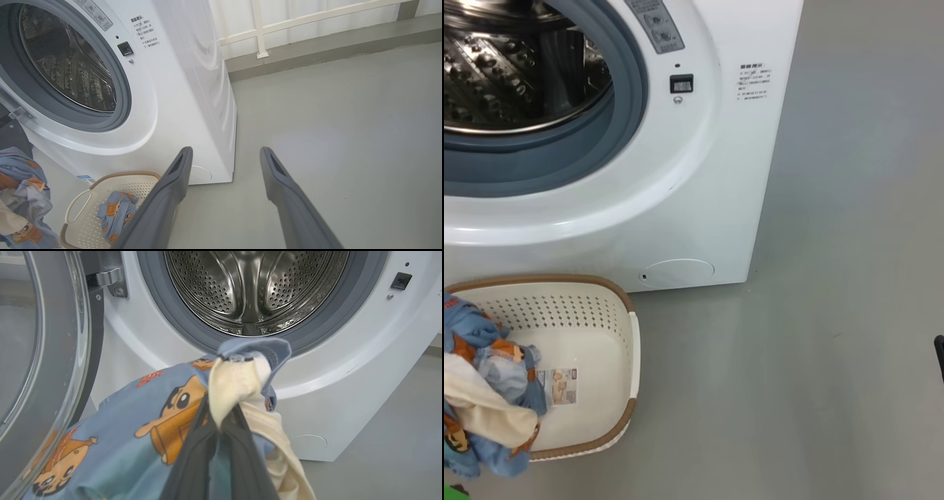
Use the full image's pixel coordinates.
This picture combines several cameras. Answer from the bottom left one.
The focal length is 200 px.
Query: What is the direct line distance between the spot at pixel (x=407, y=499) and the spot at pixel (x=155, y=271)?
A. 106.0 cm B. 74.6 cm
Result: B
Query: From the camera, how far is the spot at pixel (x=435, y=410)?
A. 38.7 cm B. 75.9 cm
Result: B
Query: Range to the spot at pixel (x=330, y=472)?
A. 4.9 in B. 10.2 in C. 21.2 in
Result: C
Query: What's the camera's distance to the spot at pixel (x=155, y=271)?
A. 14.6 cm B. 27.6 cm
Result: B
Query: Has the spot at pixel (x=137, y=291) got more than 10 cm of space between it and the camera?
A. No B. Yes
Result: B
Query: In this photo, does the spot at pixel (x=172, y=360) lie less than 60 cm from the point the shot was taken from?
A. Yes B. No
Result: A
